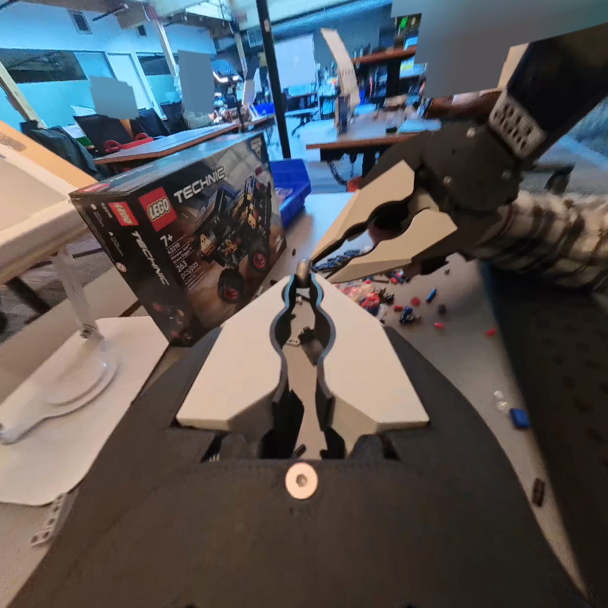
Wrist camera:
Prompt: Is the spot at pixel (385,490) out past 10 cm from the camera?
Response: no

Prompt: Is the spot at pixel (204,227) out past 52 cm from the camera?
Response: no

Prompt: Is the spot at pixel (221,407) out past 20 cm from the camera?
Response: no

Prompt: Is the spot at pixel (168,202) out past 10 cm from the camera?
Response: yes

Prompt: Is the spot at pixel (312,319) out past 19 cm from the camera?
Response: yes

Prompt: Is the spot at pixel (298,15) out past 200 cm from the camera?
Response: yes

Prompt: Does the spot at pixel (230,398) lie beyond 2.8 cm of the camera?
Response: yes

